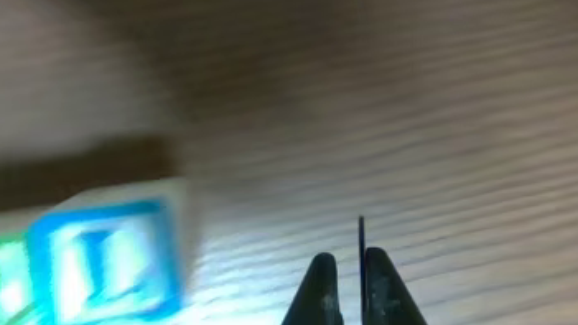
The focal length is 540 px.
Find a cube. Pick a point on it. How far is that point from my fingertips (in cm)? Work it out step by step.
Where the fingertips would meet: pixel (337, 301), depth ≈ 9.5 cm
Cube: pixel (107, 282), depth ≈ 12.2 cm
Ahead = object depth − fingertip depth = 12.2 − 9.5 = 2.7 cm
Right of the fingertips ≈ -5.3 cm
Down from the fingertips ≈ 0.6 cm
Straight-line distance = √(ahead² + right² + down²) = √(2.7² + (-5.3)² + 0.6²) = 6.0 cm
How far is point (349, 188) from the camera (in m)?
0.162
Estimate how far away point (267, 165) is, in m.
0.157
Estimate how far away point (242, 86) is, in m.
0.156
